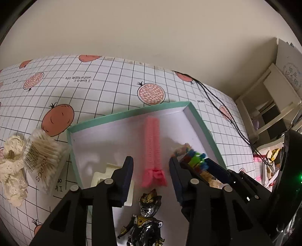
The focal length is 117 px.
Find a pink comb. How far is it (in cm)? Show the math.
Pixel: (152, 149)
Edges: (154, 116), (154, 184)
Size in the image = 184 - 116 = 68 px
Physical size: about 10.2 cm
Distance from the camera = focal length * physical size / size in the image = 117 * 10.2 / 68 = 17.5 cm
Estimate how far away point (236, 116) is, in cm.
34.8
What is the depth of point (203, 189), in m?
0.07
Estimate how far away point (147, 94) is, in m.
0.24
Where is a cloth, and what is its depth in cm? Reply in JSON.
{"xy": [113, 79], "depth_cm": 23.2}
